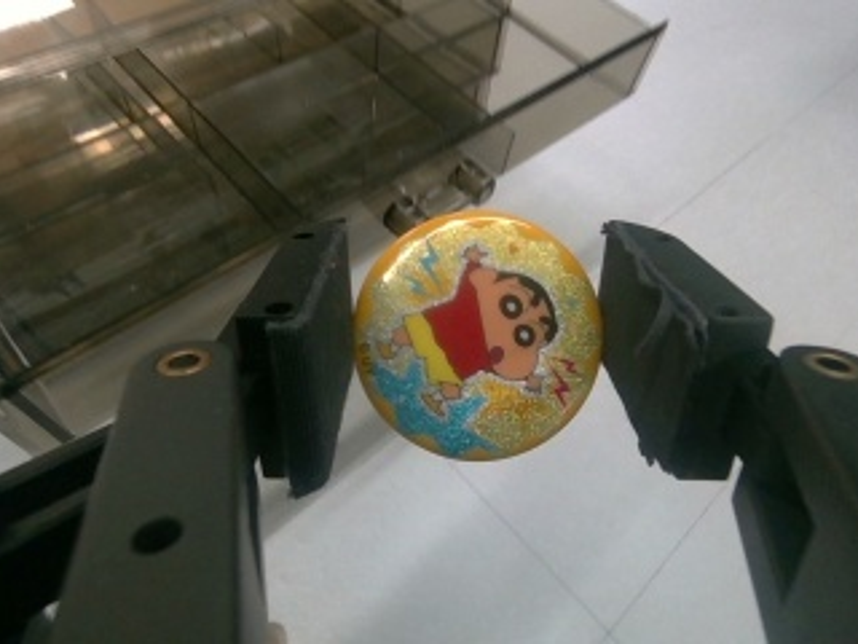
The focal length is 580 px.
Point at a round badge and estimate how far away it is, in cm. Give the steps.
Position in the image: (478, 323)
Edges: (477, 210), (477, 460)
Span in the image = 460 - 210 = 250 px
Real span ~ 4.0 cm
Depth = focal length * real span / span in the image = 580 * 4.0 / 250 = 9.3 cm
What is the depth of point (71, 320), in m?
0.208
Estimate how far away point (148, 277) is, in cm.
22.7
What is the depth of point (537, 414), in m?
0.092
